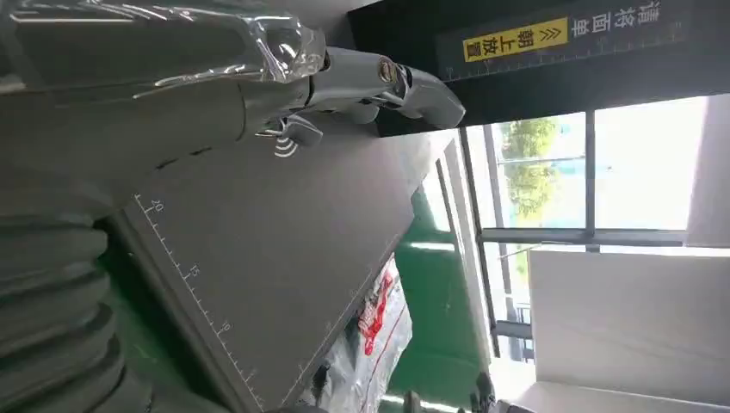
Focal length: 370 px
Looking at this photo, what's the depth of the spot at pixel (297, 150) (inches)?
The depth is 13.6 inches.
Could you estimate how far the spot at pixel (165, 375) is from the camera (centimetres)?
Roughly 24.2 centimetres.
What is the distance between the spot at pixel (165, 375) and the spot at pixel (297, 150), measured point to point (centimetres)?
Just about 20.7 centimetres.
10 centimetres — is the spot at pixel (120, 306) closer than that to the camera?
no
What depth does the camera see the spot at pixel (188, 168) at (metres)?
Close to 0.242 metres.
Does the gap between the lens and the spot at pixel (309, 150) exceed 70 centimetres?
no
